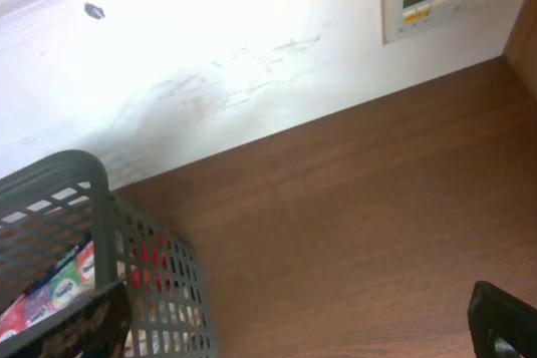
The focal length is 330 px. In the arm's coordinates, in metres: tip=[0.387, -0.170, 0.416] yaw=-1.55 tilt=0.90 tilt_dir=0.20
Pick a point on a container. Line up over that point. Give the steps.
Container: at (45, 191)
Where the gripper would land: (367, 329)
Offset right in the image ≈ -0.359 m
Offset up in the image ≈ 0.143 m
Image right, in the arm's axes = (cos(yaw), sin(yaw)) = (cos(-1.55), sin(-1.55)) = (0.021, -1.000)
Image up, in the arm's axes = (-sin(yaw), cos(yaw)) = (1.000, 0.021)
Move = offset right · image right + offset up · image up = -0.359 · (0.021, -1.000) + 0.143 · (1.000, 0.021) = (0.135, 0.362) m
Goal = tip + move = (0.387, -0.170) + (0.135, 0.362) = (0.522, 0.192) m
Distance to move = √(0.135² + 0.362²) = 0.386 m
Lined up before the move (within 0.02 m)? 0.386 ≥ 0.02, so no
